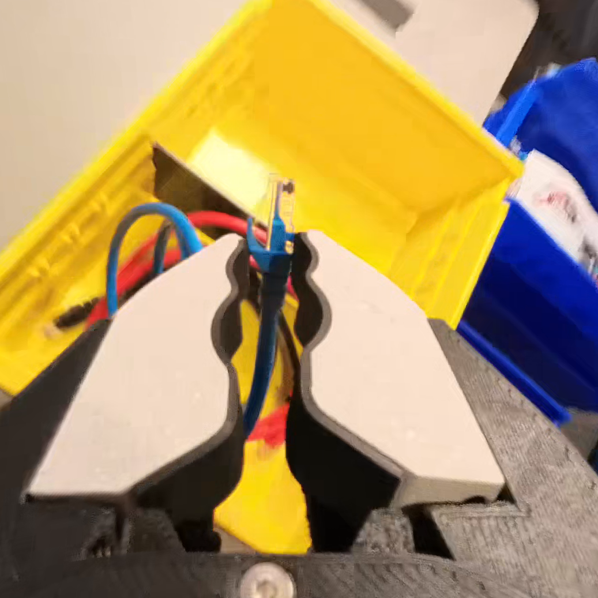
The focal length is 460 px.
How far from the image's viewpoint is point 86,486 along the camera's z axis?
0.06 meters

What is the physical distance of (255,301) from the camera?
325 mm

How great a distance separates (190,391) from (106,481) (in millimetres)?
19

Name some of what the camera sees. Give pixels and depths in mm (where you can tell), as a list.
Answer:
- yellow bin (334,102): 347 mm
- blue cord (269,293)

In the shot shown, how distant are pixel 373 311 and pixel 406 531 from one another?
46 mm

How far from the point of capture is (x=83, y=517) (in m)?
0.06

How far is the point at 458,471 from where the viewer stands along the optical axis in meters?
0.07

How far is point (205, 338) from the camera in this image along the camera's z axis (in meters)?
0.09

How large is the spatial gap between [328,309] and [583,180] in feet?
1.81

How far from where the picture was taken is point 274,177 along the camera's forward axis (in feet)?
1.20

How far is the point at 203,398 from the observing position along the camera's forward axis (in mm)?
78

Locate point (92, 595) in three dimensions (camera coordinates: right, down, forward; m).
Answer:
(-0.022, 0.032, 0.051)

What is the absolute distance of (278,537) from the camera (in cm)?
30.8

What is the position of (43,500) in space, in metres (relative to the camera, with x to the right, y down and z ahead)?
(-0.035, 0.027, 0.063)
